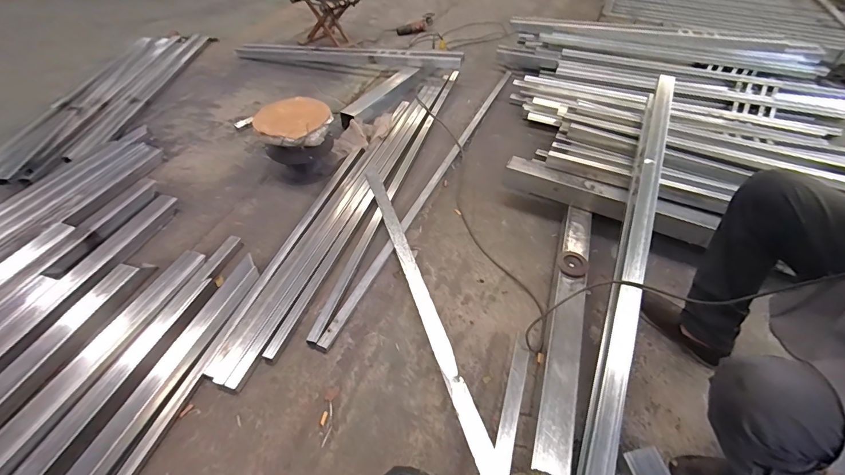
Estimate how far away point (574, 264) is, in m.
1.16
